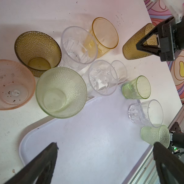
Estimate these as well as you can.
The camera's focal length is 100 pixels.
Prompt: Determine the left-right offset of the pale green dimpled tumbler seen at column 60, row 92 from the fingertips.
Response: left 11.2 centimetres

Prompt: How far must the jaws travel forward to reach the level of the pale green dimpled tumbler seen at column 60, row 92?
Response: roughly 17.6 centimetres

